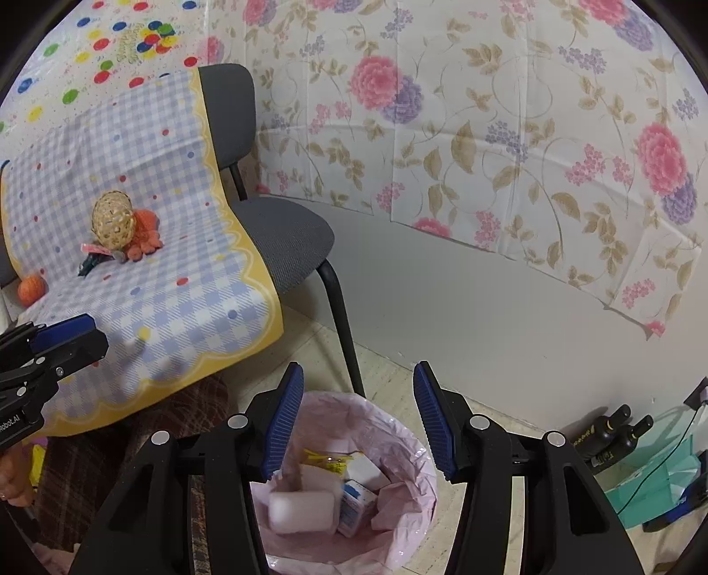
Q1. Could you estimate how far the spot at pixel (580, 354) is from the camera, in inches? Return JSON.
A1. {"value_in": 15.7}

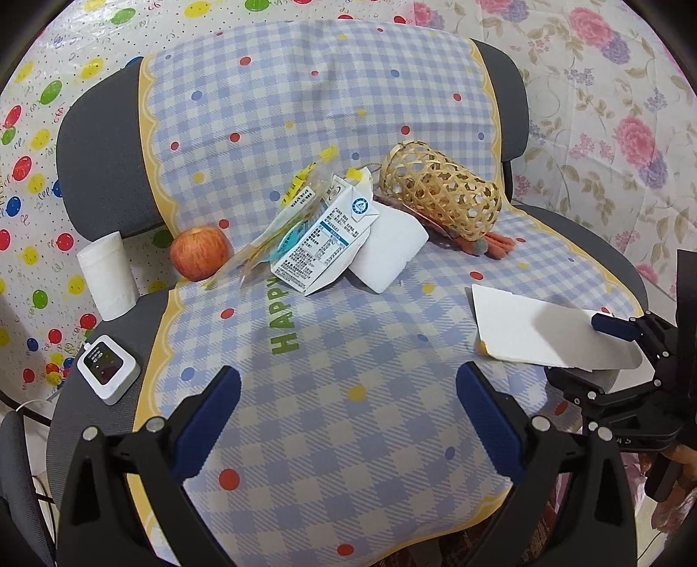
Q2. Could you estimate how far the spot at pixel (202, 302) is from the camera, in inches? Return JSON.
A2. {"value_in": 11.1}

